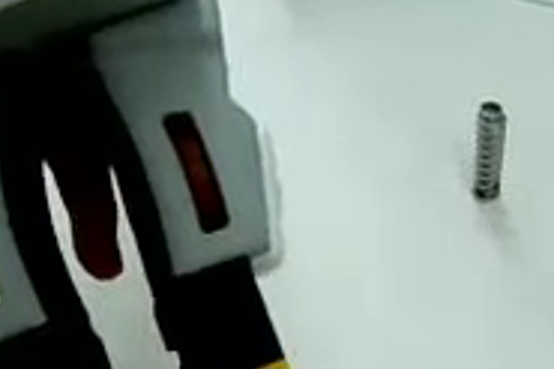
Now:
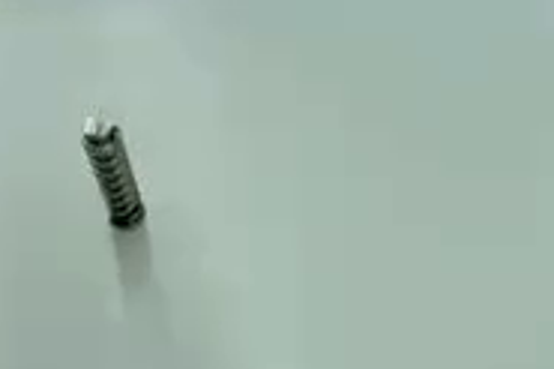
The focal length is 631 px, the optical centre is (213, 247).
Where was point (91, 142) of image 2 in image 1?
[480, 120]
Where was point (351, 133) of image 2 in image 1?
out of view
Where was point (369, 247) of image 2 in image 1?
out of view
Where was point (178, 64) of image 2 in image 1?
[488, 83]
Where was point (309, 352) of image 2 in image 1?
out of view
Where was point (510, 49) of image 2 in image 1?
out of view
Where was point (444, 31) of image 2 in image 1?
out of view
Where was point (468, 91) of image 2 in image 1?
out of view
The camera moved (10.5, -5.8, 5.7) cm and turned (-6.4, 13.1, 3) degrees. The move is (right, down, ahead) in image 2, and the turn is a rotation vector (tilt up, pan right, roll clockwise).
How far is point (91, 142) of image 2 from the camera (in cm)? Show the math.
Match in image 1: (480, 120)
Lens distortion: too large to triangulate
Depth by eye ≈ 23.4 cm
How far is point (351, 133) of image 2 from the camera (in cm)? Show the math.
Match in image 1: out of view, so can't triangulate
Depth by eye ≈ 29.6 cm
